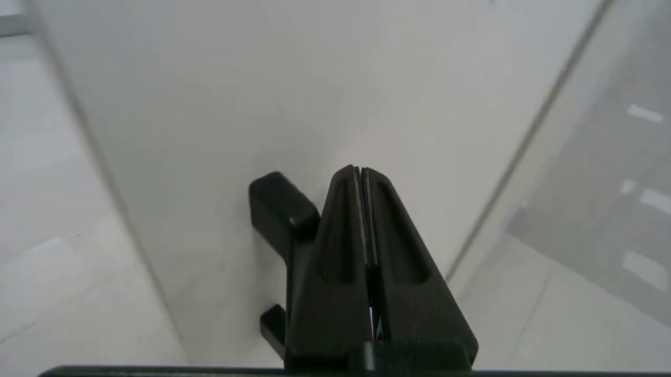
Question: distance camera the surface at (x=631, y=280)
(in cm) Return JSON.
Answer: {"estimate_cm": 89.9}

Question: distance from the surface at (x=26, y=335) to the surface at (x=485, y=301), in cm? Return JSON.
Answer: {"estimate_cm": 107.1}

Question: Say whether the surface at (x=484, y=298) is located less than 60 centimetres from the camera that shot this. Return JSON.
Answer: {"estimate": false}

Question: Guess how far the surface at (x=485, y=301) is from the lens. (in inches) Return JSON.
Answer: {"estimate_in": 35.4}

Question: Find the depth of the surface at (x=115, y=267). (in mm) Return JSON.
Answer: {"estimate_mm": 850}

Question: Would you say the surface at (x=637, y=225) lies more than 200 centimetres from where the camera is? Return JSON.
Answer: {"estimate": false}

